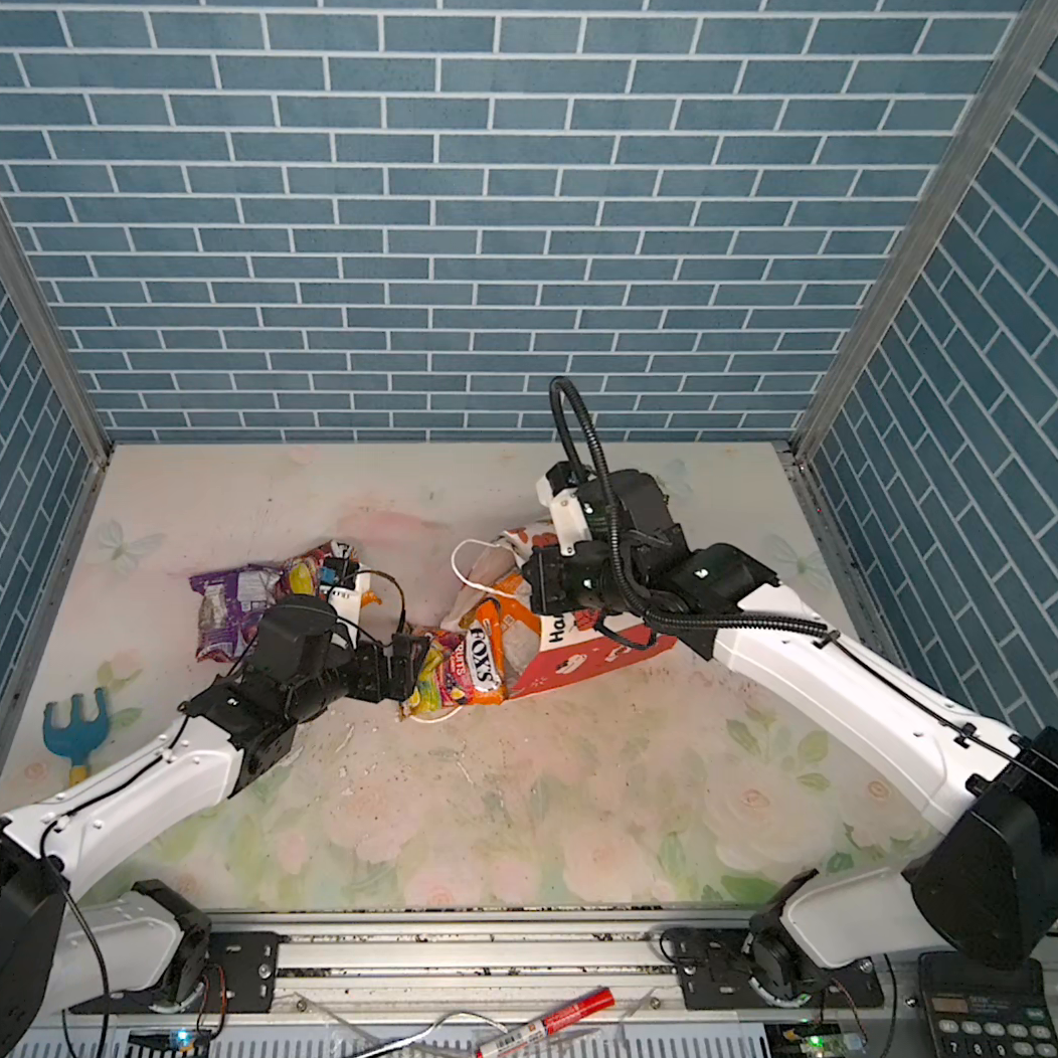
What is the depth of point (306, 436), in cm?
127.4
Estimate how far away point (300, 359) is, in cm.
115.8
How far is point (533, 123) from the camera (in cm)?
88.7
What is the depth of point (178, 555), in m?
1.104
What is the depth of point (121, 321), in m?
1.104
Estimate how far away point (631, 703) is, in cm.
94.9
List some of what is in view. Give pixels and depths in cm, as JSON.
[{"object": "metal rod", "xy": [400, 1042], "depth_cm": 70.4}]
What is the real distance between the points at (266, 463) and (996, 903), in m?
1.056
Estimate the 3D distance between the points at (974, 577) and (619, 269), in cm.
59.0
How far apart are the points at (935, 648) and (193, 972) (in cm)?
95.4
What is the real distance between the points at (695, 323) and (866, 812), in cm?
68.7
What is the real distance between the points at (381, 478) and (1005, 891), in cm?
95.2
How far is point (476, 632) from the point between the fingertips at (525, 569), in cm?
15.4
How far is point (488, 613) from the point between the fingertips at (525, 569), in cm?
16.1
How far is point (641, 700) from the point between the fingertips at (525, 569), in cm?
27.8
